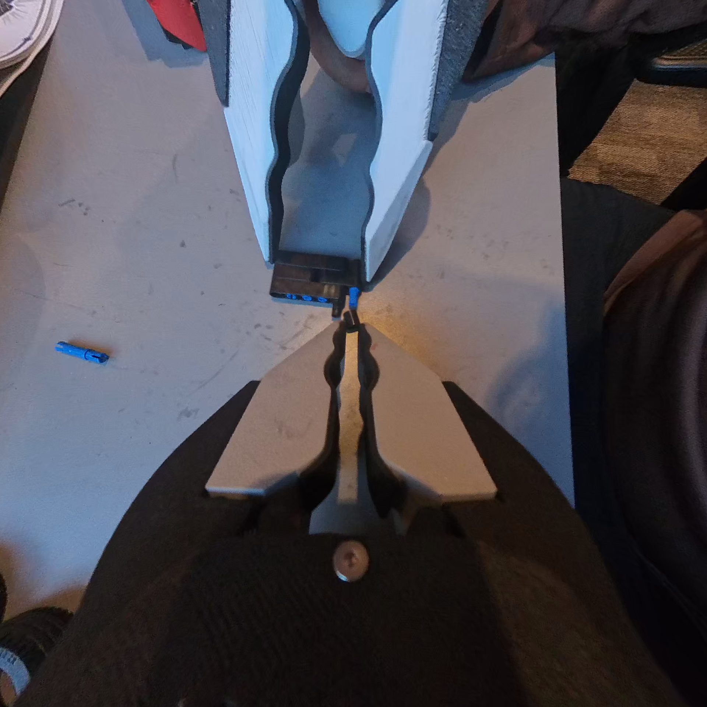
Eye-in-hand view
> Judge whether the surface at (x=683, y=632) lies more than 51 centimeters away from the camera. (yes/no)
no
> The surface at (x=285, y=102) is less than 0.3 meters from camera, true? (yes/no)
yes
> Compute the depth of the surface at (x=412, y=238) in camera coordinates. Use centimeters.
16.9 centimeters
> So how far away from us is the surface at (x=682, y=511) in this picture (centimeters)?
18.0 centimeters
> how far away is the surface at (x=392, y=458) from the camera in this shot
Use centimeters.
7.1 centimeters
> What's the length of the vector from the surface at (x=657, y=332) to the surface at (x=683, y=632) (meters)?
0.207 meters
